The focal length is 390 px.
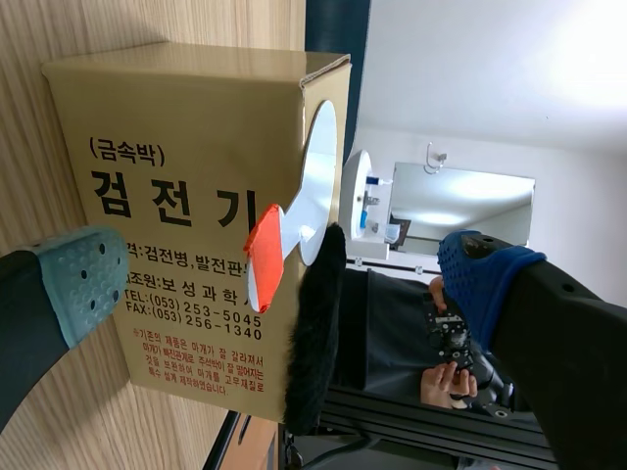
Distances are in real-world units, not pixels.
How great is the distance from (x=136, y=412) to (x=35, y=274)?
21.1 cm

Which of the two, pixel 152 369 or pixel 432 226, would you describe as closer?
pixel 152 369

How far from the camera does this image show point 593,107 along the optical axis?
2.04m

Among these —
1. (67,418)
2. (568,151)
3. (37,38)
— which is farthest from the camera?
(568,151)

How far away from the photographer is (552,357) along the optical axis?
0.07 meters

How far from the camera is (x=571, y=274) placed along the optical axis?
2520 millimetres

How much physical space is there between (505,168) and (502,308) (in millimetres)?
2904

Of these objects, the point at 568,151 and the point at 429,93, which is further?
the point at 568,151

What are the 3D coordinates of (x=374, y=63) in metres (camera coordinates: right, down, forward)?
(0.297, -0.908, 2.042)

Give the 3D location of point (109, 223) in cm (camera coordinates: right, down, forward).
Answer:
(-9.5, -0.4, 17.2)

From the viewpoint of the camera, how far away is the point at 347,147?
0.63 meters

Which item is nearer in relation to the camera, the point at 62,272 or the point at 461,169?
the point at 62,272

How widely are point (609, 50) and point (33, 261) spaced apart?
2.15 metres

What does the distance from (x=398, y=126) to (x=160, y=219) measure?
9.121 feet

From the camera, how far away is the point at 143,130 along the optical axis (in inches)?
5.74

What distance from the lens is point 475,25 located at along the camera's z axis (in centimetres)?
162.3

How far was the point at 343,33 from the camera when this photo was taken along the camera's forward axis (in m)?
0.56

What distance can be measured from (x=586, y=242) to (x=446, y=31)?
1.75 meters

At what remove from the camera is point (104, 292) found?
9.7cm

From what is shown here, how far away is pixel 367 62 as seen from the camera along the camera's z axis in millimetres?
2044

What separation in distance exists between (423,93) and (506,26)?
691 mm

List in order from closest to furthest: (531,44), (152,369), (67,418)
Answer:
(67,418), (152,369), (531,44)

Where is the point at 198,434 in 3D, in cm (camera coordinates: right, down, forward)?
(-11.2, 18.7, 35.2)
